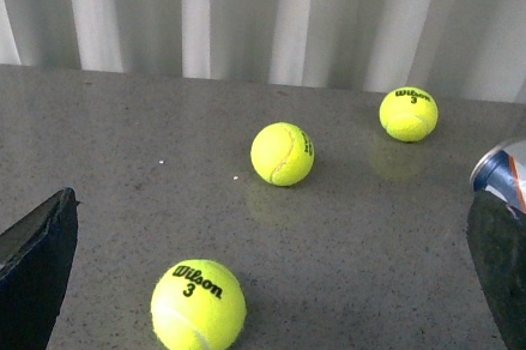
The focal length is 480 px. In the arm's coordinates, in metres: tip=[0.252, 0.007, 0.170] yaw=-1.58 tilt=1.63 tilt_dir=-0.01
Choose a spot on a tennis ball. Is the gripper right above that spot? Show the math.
Tennis ball: pixel (197, 302)
Going straight down, the gripper lands: below the image
Offset right in the image ≈ -0.022 m
Offset up in the image ≈ 0.153 m
Image right, in the arm's axes = (cos(yaw), sin(yaw)) = (cos(-1.58), sin(-1.58)) = (-0.009, -1.000)
Image up, in the arm's axes = (-sin(yaw), cos(yaw)) = (1.000, -0.009)
Move = offset right × image right + offset up × image up = -0.022 × (-0.009, -1.000) + 0.153 × (1.000, -0.009) = (0.153, 0.021) m
Target = tip + move = (0.252, 0.007) + (0.153, 0.021) = (0.405, 0.028) m
Length of the move = √(0.153² + 0.021²) = 0.154 m
Lined up (within 0.02 m)? 0.154 ≥ 0.02, so no
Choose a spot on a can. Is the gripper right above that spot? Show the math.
Can: pixel (517, 170)
Going straight down, the gripper lands: below the image
Offset right in the image ≈ 0.226 m
Offset up in the image ≈ 0.233 m
Image right, in the arm's axes = (cos(yaw), sin(yaw)) = (cos(-1.58), sin(-1.58)) = (-0.009, -1.000)
Image up, in the arm's axes = (-sin(yaw), cos(yaw)) = (1.000, -0.009)
Move = offset right × image right + offset up × image up = 0.226 × (-0.009, -1.000) + 0.233 × (1.000, -0.009) = (0.231, -0.228) m
Target = tip + move = (0.252, 0.007) + (0.231, -0.228) = (0.483, -0.221) m
Length of the move = √(0.231² + (-0.228)²) = 0.325 m
Lined up (within 0.02 m)? 0.325 ≥ 0.02, so no
